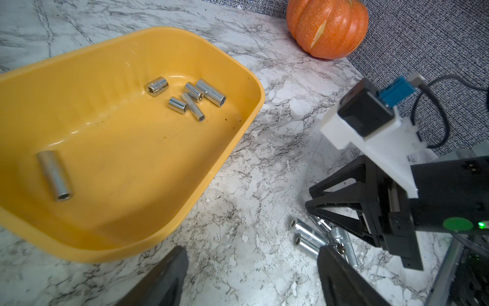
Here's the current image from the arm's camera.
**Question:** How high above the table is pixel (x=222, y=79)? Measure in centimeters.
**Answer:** 2.9

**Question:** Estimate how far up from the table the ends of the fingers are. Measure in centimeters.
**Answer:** 8.7

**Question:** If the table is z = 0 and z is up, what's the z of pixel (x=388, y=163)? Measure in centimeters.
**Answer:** 12.1

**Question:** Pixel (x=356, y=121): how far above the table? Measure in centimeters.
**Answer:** 12.7

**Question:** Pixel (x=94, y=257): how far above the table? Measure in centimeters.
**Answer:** 5.8

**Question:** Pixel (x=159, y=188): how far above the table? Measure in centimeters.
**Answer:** 0.0

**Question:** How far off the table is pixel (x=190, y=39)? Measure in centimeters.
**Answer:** 5.0

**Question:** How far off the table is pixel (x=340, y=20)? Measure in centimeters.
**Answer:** 9.4

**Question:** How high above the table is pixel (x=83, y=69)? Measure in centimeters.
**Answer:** 4.8

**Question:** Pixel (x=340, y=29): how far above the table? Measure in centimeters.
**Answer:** 8.1

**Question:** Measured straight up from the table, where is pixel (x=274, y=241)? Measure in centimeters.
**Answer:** 0.0

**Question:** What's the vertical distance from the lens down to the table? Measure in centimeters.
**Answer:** 18.8

